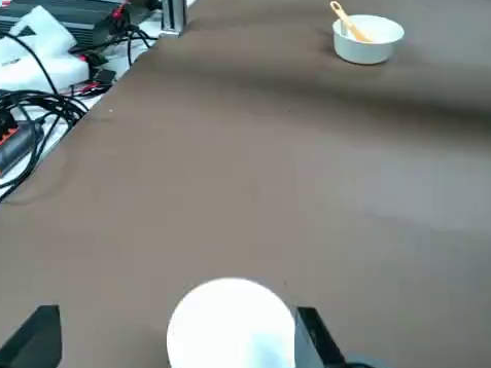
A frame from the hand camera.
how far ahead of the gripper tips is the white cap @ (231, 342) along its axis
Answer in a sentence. The gripper's remaining advance to be level with the white cap @ (231, 342) is 1.6 cm.
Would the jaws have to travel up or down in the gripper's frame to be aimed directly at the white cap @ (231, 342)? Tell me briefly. Go down.
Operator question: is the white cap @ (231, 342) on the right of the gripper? Yep
